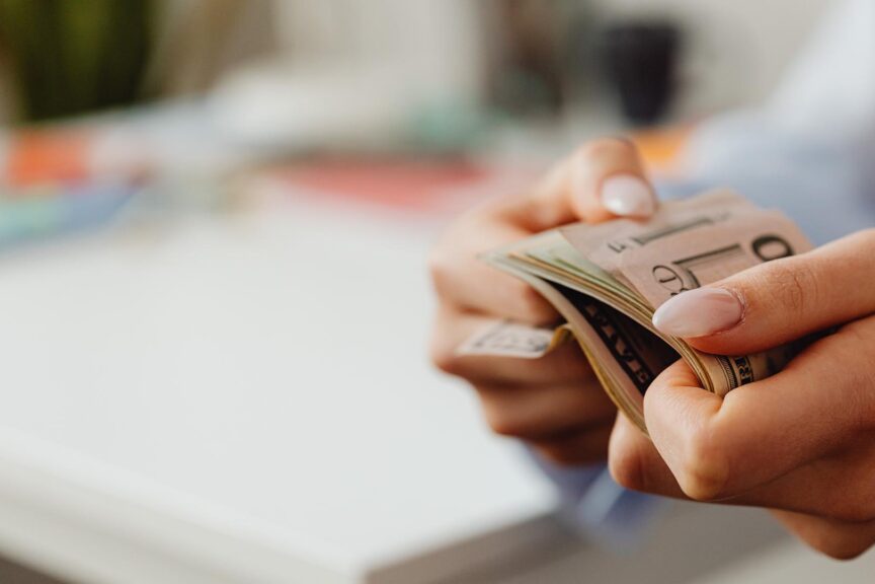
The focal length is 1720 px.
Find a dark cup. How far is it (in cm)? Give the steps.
Pixel: (642, 68)
Endpoints: (639, 22), (647, 124)
Apparent span = sqrt((647 - 639)^2 + (124 - 22)^2) = 102 px
True span: about 9.0 cm
Depth = focal length * true span / apparent span = 1720 * 9.0 / 102 = 151.8 cm
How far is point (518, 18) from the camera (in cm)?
167.9
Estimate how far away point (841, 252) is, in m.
0.634
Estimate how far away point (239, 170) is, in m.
1.481
